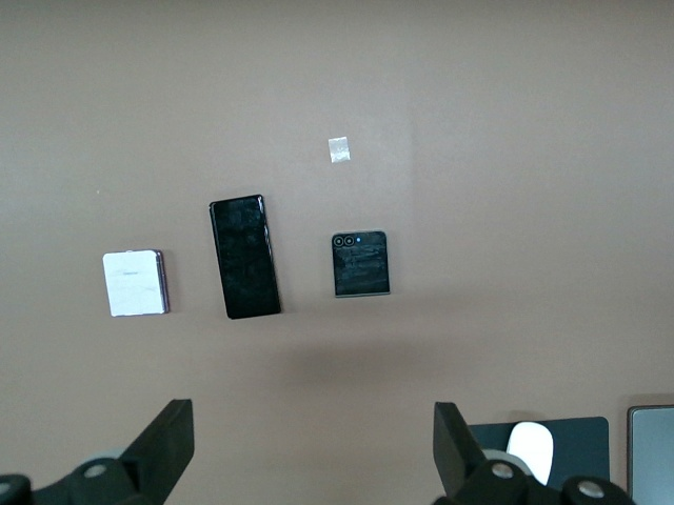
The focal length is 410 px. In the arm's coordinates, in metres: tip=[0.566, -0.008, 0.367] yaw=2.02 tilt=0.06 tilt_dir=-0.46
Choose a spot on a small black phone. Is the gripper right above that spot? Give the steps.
Small black phone: pixel (237, 218)
Going straight down, the gripper lands at: (345, 269)
Gap right in the picture ≈ -0.140 m
Gap up in the picture ≈ 0.070 m
Picture right, in the arm's axes = (cos(yaw), sin(yaw)) = (cos(2.02), sin(2.02)) = (-0.434, 0.901)
Picture up, in the arm's axes = (-sin(yaw), cos(yaw)) = (-0.901, -0.434)
Move = gap right · picture right + gap up · picture up = -0.140 · (-0.434, 0.901) + 0.070 · (-0.901, -0.434) = (-0.002, -0.157) m
Target = tip + move = (0.566, -0.008) + (-0.002, -0.157) = (0.564, -0.165) m
Distance to move = √((-0.002)² + (-0.157)²) = 0.157 m
Lined up (within 0.02 m)? 0.157 ≥ 0.02, so no
